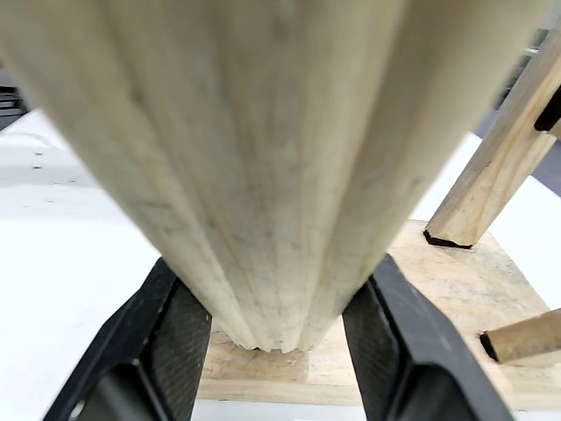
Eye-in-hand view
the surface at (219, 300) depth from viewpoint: 3 in.
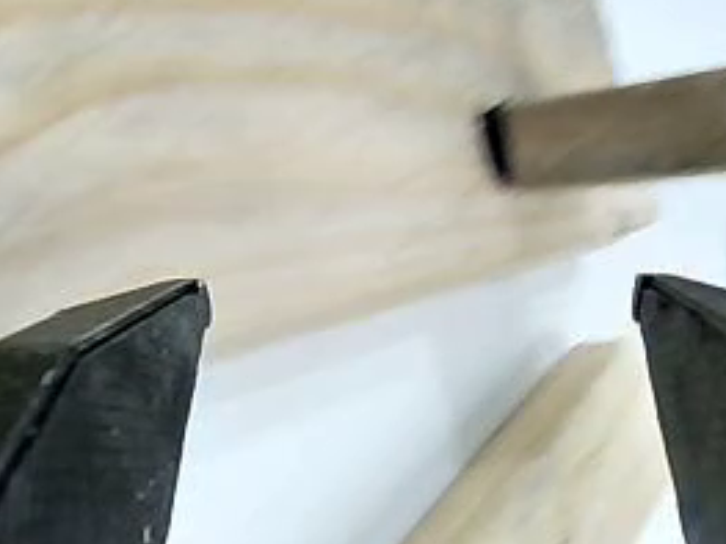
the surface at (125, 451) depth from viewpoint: 3 in.
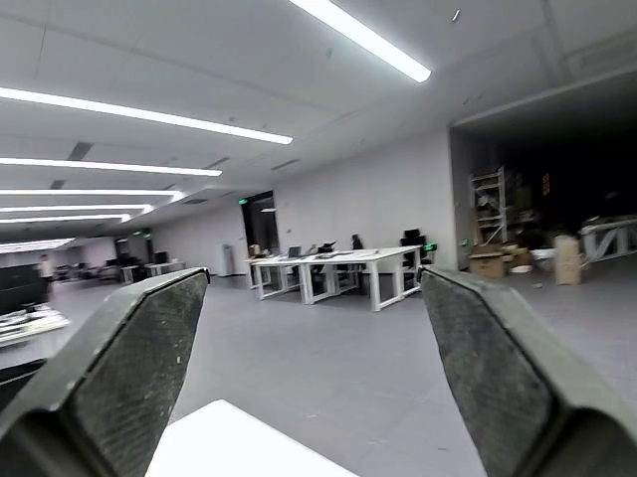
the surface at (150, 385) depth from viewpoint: 3 in.
